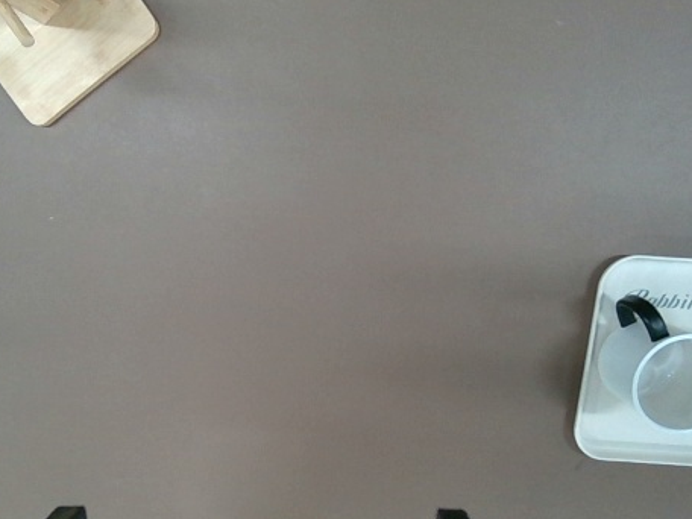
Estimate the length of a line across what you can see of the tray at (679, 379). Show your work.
True span: about 22.2 cm
Opposite edges: (675, 464), (686, 259)
Span in the image = sqrt((686 - 675)^2 + (464 - 259)^2) = 205 px
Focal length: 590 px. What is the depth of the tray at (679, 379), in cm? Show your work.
Distance from the camera = focal length * true span / span in the image = 590 * 22.2 / 205 = 63.9 cm
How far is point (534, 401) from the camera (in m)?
0.630
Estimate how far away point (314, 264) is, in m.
0.610
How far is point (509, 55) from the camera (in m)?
0.556
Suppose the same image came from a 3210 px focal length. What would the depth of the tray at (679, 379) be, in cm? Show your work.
Distance from the camera = focal length * true span / span in the image = 3210 * 22.2 / 205 = 347.6 cm
